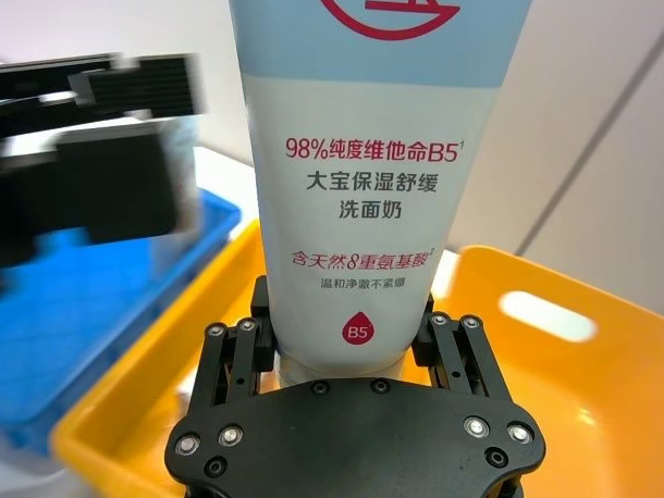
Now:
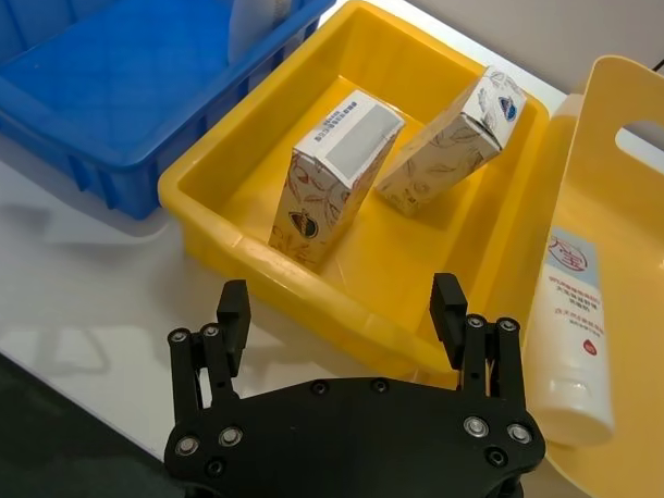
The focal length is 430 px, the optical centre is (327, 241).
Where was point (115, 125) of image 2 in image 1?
[37, 353]
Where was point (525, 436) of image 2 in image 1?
on the gripper
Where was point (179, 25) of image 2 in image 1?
[109, 246]
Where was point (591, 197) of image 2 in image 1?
[501, 356]
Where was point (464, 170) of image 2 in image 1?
hidden
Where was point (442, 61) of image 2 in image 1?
hidden
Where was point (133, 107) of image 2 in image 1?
[57, 332]
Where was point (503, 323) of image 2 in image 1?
on the gripper
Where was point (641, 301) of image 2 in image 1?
[567, 459]
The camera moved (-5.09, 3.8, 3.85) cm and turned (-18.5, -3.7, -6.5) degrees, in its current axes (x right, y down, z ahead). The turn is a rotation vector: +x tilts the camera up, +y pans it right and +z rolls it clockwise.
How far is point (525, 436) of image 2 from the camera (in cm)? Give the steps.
Same point in image 1: it moves with the camera, so can't triangulate
Depth by eye ≈ 10.3 cm
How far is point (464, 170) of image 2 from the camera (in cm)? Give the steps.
Same point in image 1: hidden, so can't triangulate
Depth by eye ≈ 27.2 cm
